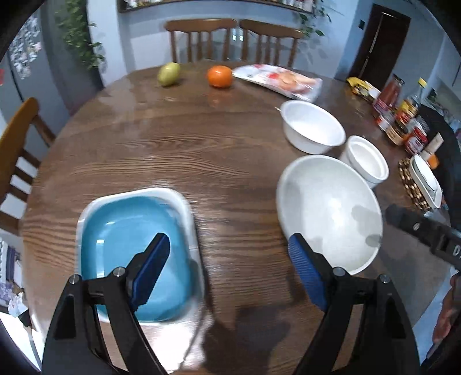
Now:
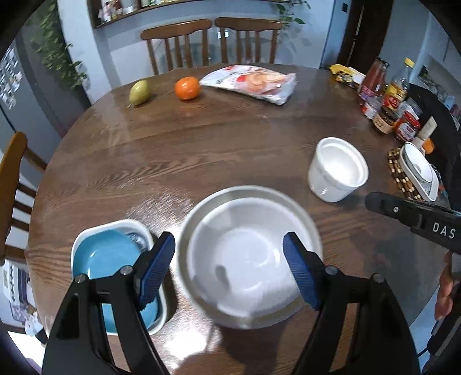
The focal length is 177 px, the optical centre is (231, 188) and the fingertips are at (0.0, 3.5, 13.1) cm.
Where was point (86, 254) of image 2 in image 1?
[98, 225]
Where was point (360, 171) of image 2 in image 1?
[381, 168]
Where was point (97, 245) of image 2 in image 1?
[115, 215]
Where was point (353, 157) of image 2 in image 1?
[375, 156]
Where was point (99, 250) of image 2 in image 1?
[116, 221]
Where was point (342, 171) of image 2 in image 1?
[368, 165]
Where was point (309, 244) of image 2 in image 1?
[341, 229]
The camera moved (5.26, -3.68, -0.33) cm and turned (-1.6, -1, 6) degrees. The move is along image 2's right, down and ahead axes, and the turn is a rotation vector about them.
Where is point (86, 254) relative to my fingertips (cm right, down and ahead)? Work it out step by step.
Same point in image 1: (98, 225)
Lens distortion: too large to triangulate
Depth by eye ≈ 17.0 cm
Right of the camera ≈ -20.1 cm
Down from the camera ≈ 9.1 cm
From the fingertips = (right, down, depth) − fingertips = (-20.1, 9.1, 17.0) − (0.0, 3.5, 13.1) = (-20.1, 5.6, 3.9) cm
Is that point where the fingertips would close? no
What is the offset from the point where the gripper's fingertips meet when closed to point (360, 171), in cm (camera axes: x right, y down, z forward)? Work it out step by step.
Same point in image 1: (381, 168)
Lens distortion: too large to triangulate
Depth by eye ≈ 20.2 cm
Right of the camera ≈ 18.3 cm
Down from the camera ≈ -2.5 cm
From the fingertips = (right, down, depth) − fingertips = (18.3, -2.5, 20.2) − (0.0, 3.5, 13.1) = (18.3, -6.0, 7.1) cm
Is that point where the fingertips would close? no
